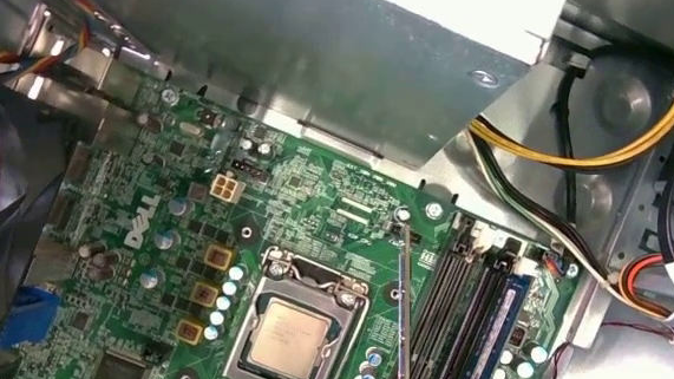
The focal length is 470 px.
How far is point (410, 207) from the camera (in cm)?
22.2
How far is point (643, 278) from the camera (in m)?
0.200
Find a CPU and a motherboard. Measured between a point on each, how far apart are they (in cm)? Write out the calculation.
CPU: at (288, 341), depth ≈ 21.4 cm
Motherboard: at (142, 230), depth ≈ 21.6 cm
Offset in the image plane ≈ 8.5 cm
Depth offset = 21.6 - 21.4 = 0.2 cm
Distance = √(offset in the image plane² + depth offset²) = √(8.5² + 0.2²) = 8.5 cm
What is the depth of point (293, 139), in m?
0.218
